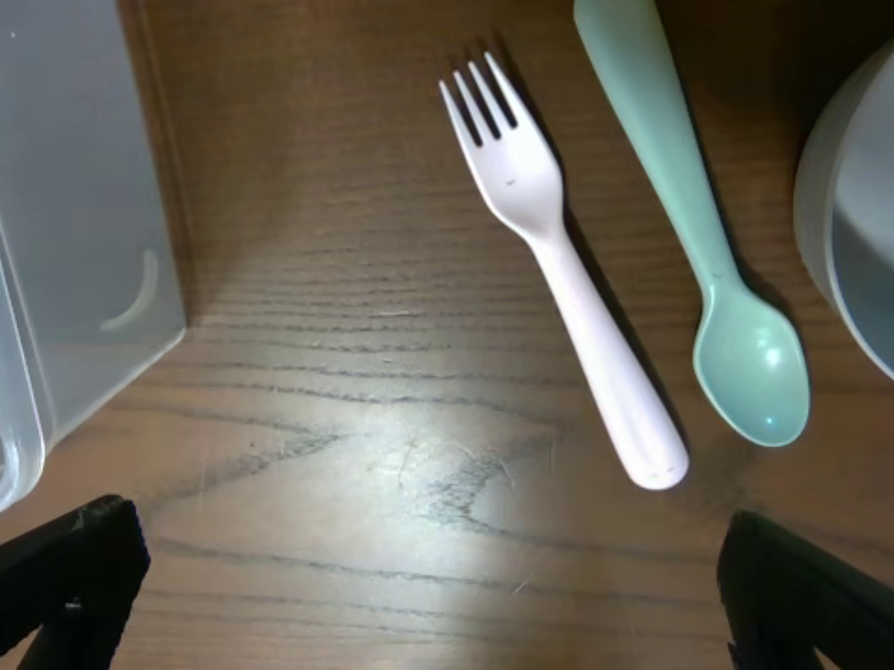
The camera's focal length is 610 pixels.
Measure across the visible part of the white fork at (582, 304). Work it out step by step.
True span ≈ 14.0 cm
Endpoints: (494, 128), (672, 484)
Span in pixels = sqrt((672 - 494)^2 + (484 - 128)^2) = 398 px
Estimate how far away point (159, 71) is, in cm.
20.2
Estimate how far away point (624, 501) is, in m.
0.229
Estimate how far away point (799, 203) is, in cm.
18.2
